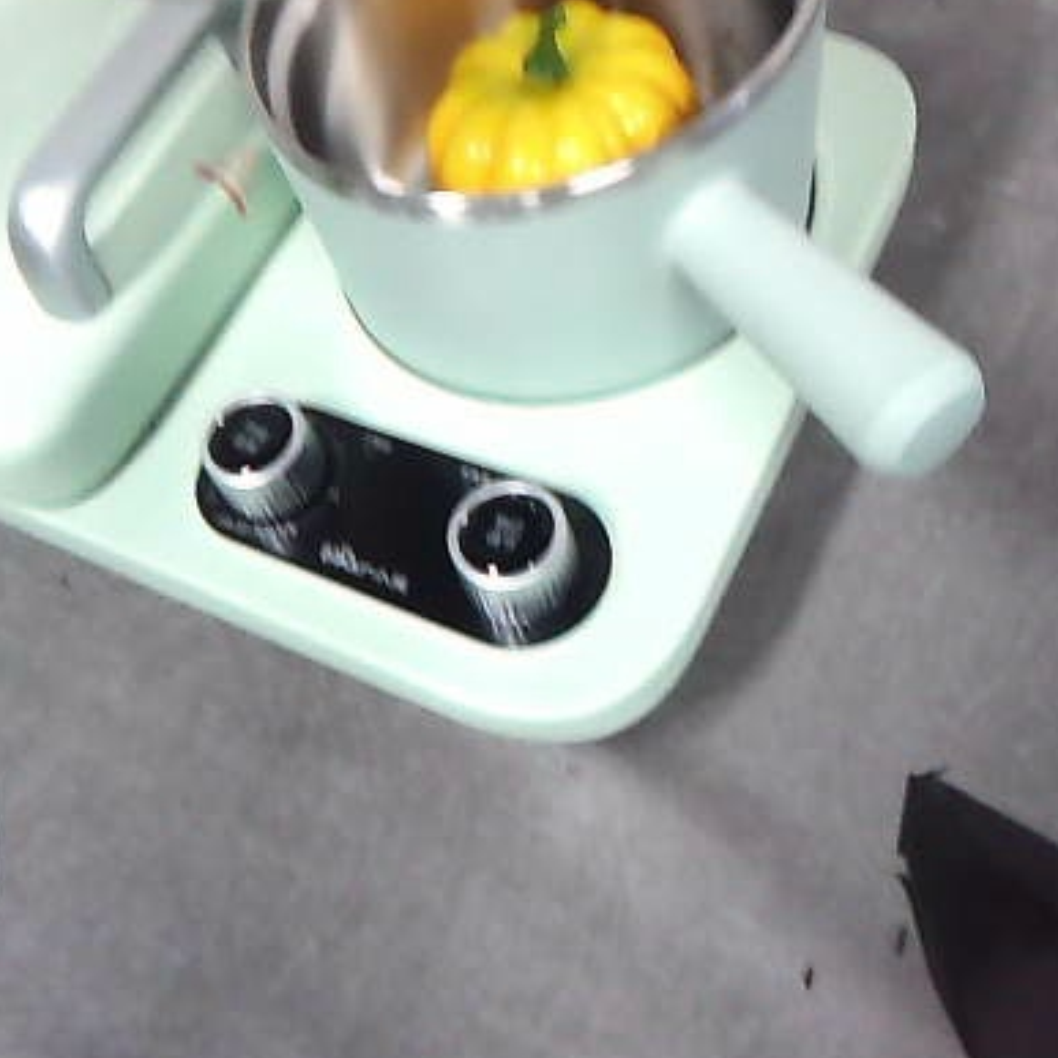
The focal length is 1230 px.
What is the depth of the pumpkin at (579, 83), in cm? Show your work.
Actual span: about 7.5 cm
Edge pixels: (427, 141), (672, 49)
Span in pixels = sqrt((672 - 427)^2 + (141 - 49)^2) = 262 px
Distance from the camera = focal length * actual span / span in pixels = 1230 * 7.5 / 262 = 35.2 cm
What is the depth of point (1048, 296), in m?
0.41
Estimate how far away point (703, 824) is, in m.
0.35
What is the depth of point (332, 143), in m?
0.36
